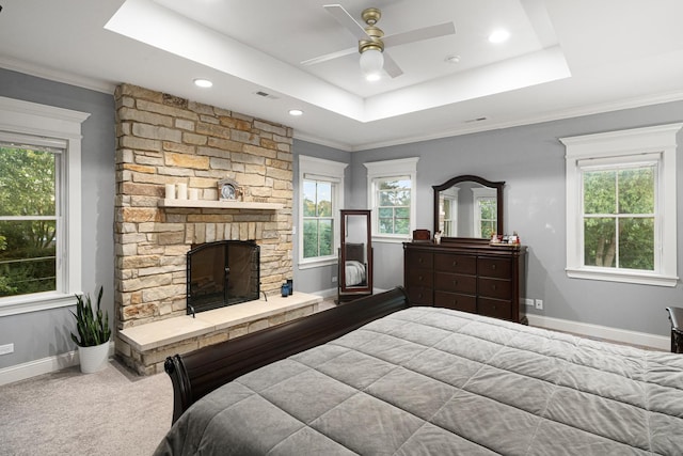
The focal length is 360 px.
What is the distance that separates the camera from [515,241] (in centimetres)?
430

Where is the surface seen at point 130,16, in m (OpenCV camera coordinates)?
(-1.47, -1.48, 2.52)

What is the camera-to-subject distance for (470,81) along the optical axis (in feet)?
12.4

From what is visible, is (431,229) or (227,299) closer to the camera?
(227,299)

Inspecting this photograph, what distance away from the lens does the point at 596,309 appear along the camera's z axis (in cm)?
403

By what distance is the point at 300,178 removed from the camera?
5422 mm

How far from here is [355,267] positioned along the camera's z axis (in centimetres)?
567

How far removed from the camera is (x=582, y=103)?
12.8ft

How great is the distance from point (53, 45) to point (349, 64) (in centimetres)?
241

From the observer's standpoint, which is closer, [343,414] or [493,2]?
[343,414]

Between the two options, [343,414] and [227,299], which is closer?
[343,414]

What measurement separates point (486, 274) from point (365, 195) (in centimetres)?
251

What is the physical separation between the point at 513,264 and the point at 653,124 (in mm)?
1963

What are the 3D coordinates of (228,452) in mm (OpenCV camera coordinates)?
(-359, 714, 1147)

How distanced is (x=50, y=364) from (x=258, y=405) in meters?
2.91

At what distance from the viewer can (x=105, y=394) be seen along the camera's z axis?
273 cm

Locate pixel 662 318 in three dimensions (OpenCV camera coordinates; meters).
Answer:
(3.27, 0.92, 3.67)

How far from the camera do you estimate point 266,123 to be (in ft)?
15.3

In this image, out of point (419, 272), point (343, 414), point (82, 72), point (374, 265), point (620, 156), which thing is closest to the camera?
point (343, 414)

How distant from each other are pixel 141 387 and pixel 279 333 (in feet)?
5.49

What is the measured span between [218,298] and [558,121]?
4.47m

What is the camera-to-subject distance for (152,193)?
3553 millimetres

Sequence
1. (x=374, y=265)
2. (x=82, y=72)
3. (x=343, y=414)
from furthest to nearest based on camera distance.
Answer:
(x=374, y=265) > (x=82, y=72) > (x=343, y=414)
